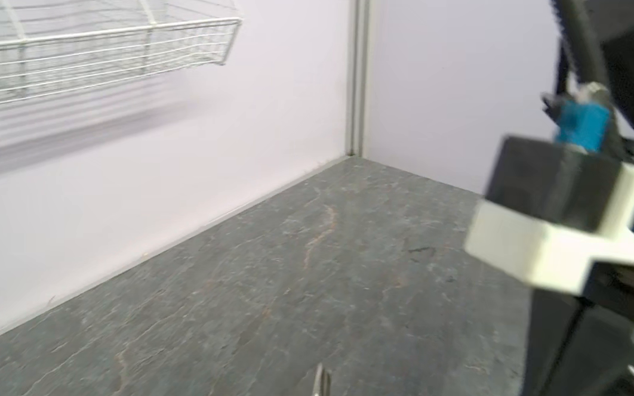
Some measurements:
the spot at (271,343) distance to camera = 45 cm
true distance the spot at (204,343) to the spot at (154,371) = 6 cm
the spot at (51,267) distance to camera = 51 cm
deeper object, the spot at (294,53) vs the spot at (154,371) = the spot at (294,53)
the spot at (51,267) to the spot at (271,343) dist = 31 cm
